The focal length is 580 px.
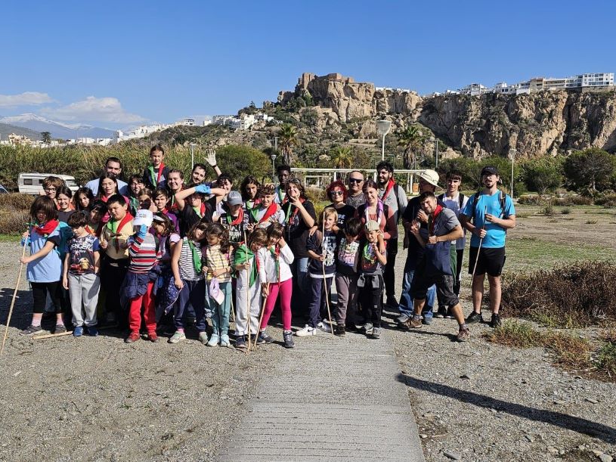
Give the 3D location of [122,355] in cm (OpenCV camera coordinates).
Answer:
(-170, 114, 557)

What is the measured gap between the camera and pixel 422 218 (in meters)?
6.11

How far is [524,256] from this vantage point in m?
12.5

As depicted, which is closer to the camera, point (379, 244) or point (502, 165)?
point (379, 244)

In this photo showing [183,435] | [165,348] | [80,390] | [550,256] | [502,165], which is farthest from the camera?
[502,165]

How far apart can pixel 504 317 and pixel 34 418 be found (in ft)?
16.3

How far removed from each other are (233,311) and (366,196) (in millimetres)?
1998

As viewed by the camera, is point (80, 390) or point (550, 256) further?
point (550, 256)

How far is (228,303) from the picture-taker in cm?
579

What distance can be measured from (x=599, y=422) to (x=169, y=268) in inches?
163

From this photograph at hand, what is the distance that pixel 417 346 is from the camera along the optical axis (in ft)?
18.9

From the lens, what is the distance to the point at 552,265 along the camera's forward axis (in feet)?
36.0

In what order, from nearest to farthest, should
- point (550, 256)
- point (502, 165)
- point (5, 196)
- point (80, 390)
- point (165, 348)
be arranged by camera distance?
point (80, 390) < point (165, 348) < point (550, 256) < point (5, 196) < point (502, 165)

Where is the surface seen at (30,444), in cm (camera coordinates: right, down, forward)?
(-171, 132, 381)

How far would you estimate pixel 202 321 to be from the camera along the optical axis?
19.7 ft

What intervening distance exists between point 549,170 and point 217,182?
53200 mm

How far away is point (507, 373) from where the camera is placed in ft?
16.2

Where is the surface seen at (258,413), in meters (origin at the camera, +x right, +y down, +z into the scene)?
(-0.34, 1.29, 4.18)

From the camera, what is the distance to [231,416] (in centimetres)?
416

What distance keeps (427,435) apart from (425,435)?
2cm

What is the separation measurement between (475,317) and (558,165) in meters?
60.0

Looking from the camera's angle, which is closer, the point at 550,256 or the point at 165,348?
the point at 165,348

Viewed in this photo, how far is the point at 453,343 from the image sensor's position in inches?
230
